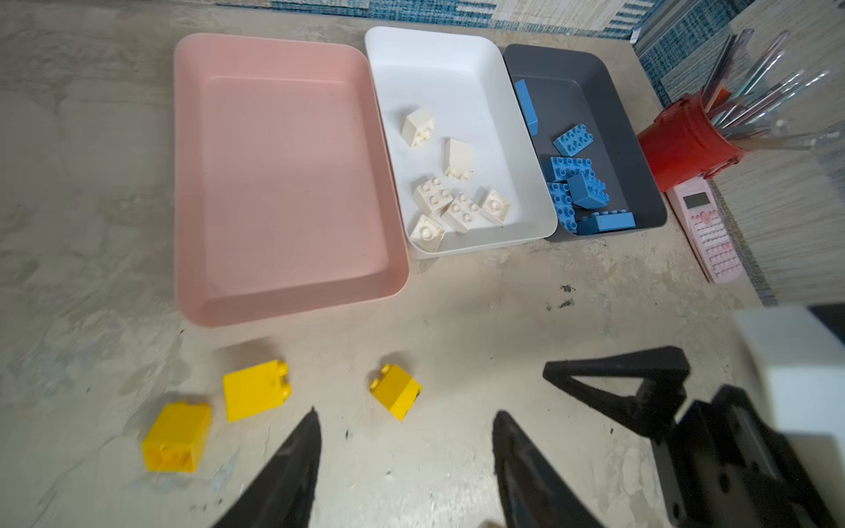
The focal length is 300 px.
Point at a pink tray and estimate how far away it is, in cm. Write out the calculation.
Pixel: (292, 235)
Endpoints: (290, 40), (292, 312)
Apparent size = sqrt((292 - 290)^2 + (312 - 40)^2) = 272 px
Physical size ≈ 26.8 cm
Depth = focal length * physical size / apparent size = 300 * 26.8 / 272 = 29.6 cm
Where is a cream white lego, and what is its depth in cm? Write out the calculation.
Pixel: (432, 196)
Endpoints: (418, 205), (444, 187)
Apparent size = sqrt((444 - 418)^2 + (205 - 187)^2) = 32 px
Physical size ≈ 3.6 cm
Depth = focal length * physical size / apparent size = 300 * 3.6 / 32 = 33.8 cm
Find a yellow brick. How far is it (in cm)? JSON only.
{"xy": [256, 389], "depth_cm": 22.5}
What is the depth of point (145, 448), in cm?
20.4
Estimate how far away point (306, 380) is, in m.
0.264
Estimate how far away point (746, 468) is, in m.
0.143
